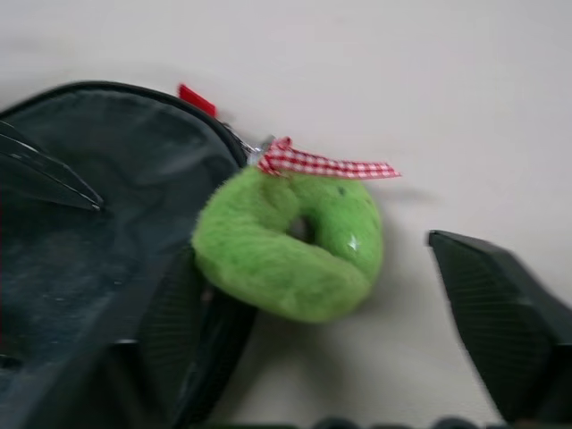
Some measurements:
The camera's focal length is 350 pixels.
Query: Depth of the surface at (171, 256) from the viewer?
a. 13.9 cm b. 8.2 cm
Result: b. 8.2 cm
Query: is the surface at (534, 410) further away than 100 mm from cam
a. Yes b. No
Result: b. No
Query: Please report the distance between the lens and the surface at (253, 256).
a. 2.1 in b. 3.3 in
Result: b. 3.3 in
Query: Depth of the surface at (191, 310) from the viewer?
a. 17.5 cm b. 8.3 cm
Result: b. 8.3 cm
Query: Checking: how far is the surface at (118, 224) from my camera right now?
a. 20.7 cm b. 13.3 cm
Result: b. 13.3 cm
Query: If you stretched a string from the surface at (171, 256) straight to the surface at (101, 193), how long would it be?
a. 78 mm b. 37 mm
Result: a. 78 mm
